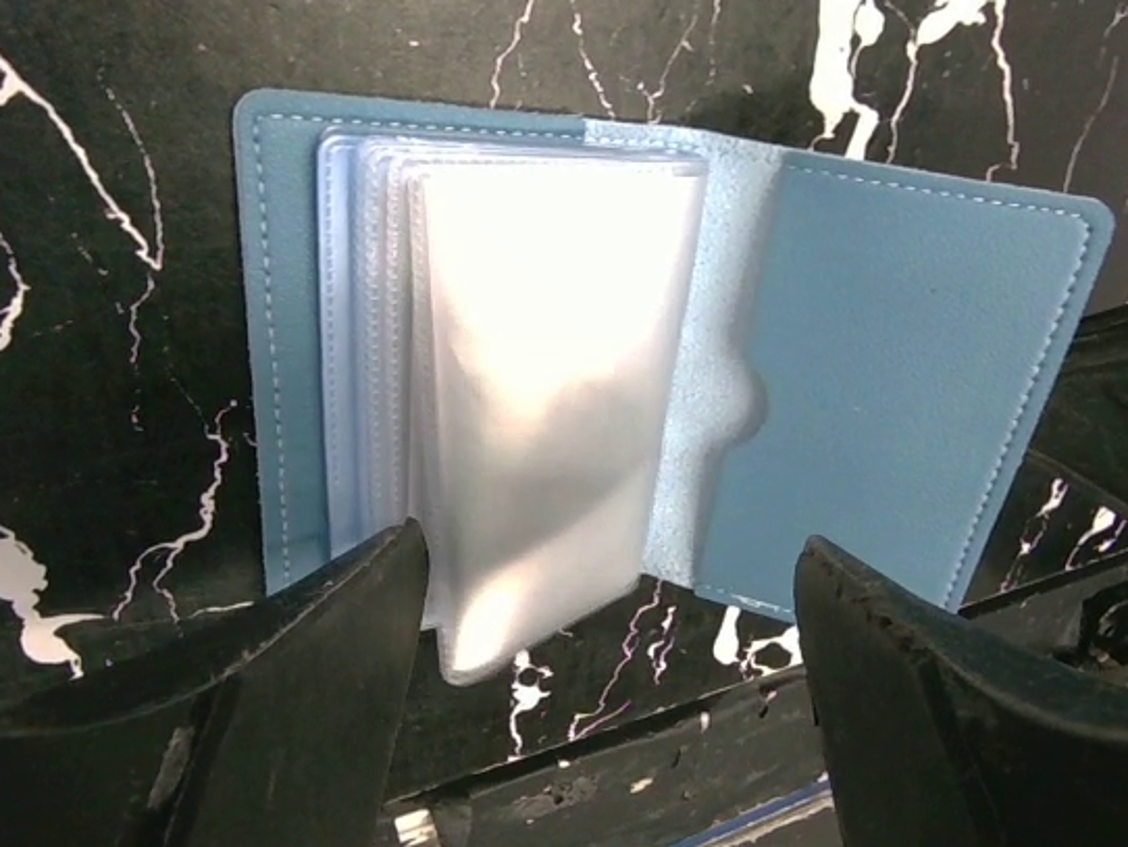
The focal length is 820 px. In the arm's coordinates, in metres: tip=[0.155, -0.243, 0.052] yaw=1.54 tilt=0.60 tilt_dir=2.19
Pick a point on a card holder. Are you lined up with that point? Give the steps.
Card holder: at (877, 325)
Going straight down, the gripper lands at: (567, 503)
Error right in the picture ≈ 0.059 m
Error up in the picture ≈ 0.032 m
Picture right, in the arm's axes = (cos(yaw), sin(yaw)) = (cos(1.54), sin(1.54)) = (0.031, 1.000)
Picture up, in the arm's axes = (-sin(yaw), cos(yaw)) = (-1.000, 0.031)
Move = error right × picture right + error up × picture up = 0.059 × (0.031, 1.000) + 0.032 × (-1.000, 0.031) = (-0.030, 0.060) m
New position = tip + move = (0.155, -0.243) + (-0.030, 0.060) = (0.125, -0.183) m
Distance to move = √((-0.030)² + 0.060²) = 0.067 m
Lined up (within 0.02 m)? 0.067 ≥ 0.02, so no
